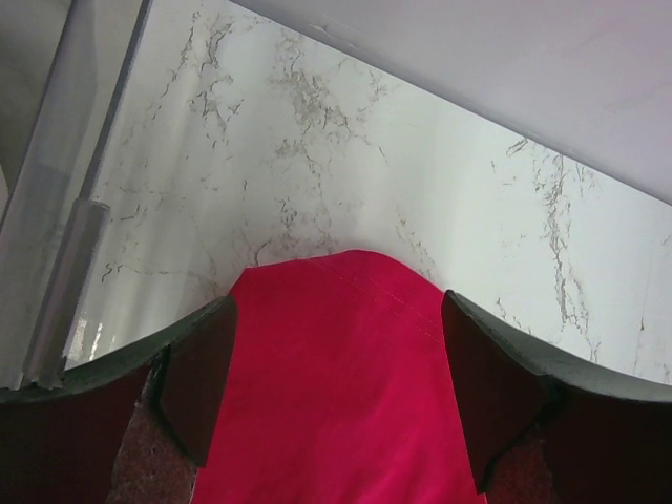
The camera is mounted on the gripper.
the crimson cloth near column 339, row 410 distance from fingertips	7 cm.
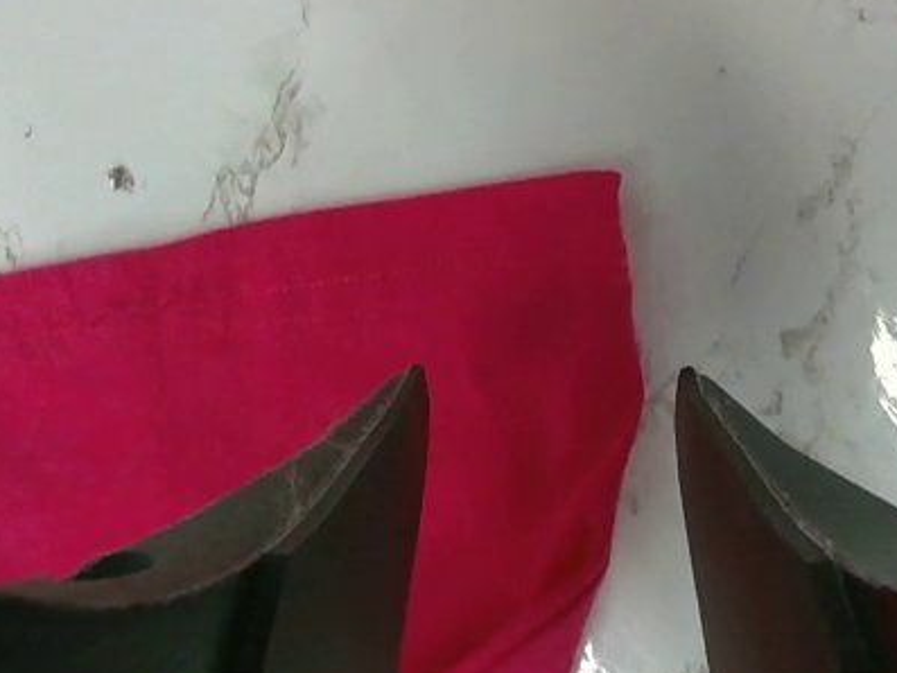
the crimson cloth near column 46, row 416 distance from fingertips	12 cm.
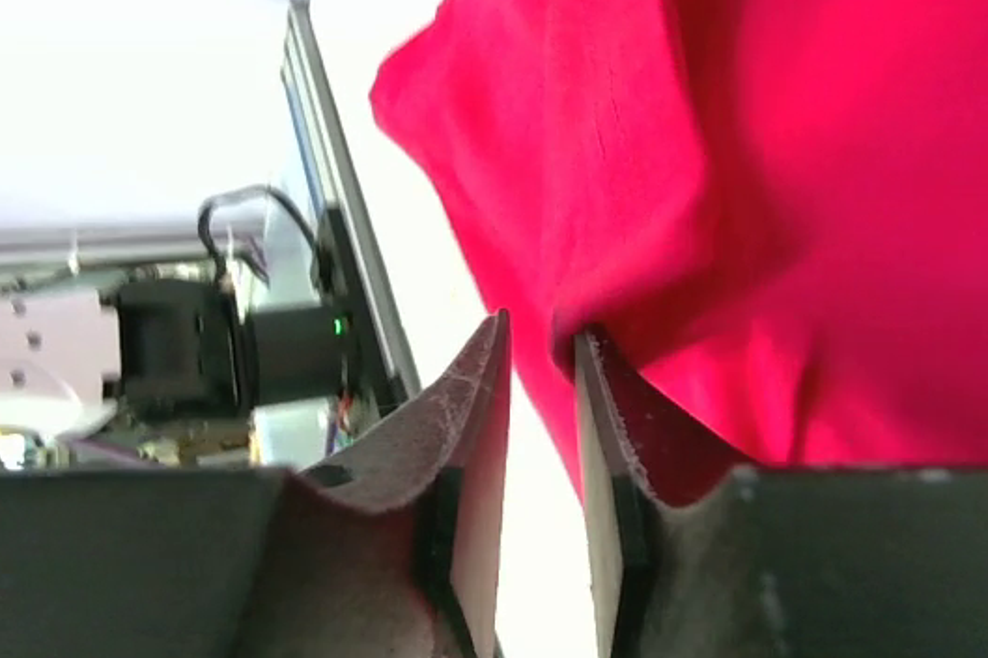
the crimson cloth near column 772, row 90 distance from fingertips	6 cm.
